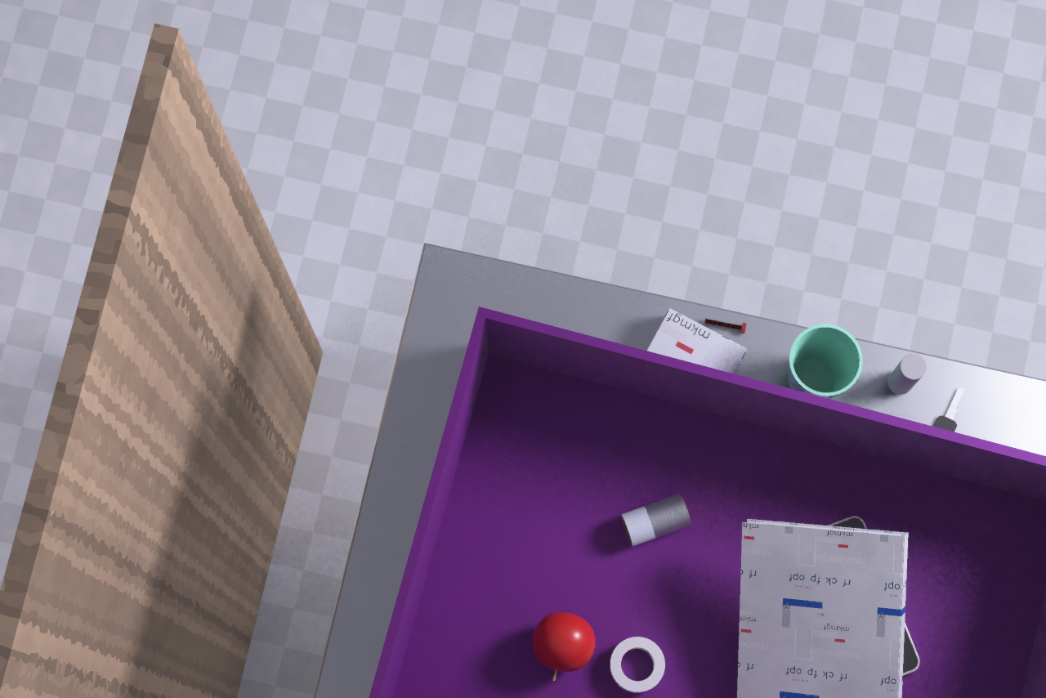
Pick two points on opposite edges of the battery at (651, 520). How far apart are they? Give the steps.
True size ≈ 6.3 cm
Endpoints: (625, 530), (686, 509)
Size in pixels = √((686 − 625)² + (530 − 509)²) = 65 px
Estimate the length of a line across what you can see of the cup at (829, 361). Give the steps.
True size ≈ 7.1 cm
Endpoints: (790, 351), (861, 369)
Size in pixels = √((861 − 790)² + (369 − 351)²) = 73 px
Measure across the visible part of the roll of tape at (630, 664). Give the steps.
True size ≈ 5.2 cm
Endpoints: (610, 664), (664, 664)
Size in pixels = 664 − 610 = 54 px
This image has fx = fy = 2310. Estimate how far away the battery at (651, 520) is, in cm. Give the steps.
Distance from the camera = focal length × true size ÷ size in pixels = 2310 × 6.3 ÷ 65 = 223.9 cm
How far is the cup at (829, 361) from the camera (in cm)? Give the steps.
Distance from the camera = focal length × true size ÷ size in pixels = 2310 × 7.1 ÷ 73 = 224.7 cm
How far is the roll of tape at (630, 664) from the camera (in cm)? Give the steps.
Distance from the camera = focal length × true size ÷ size in pixels = 2310 × 5.2 ÷ 54 = 222.4 cm
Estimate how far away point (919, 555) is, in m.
2.249
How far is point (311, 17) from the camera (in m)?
3.207
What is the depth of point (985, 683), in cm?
222.4
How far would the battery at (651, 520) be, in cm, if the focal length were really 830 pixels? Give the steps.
Distance from the camera = focal length × true size ÷ size in pixels = 830 × 6.3 ÷ 65 = 80.4 cm
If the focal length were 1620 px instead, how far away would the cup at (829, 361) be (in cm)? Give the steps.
Distance from the camera = focal length × true size ÷ size in pixels = 1620 × 7.1 ÷ 73 = 157.6 cm
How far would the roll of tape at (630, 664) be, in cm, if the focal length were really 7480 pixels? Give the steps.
Distance from the camera = focal length × true size ÷ size in pixels = 7480 × 5.2 ÷ 54 = 720.3 cm
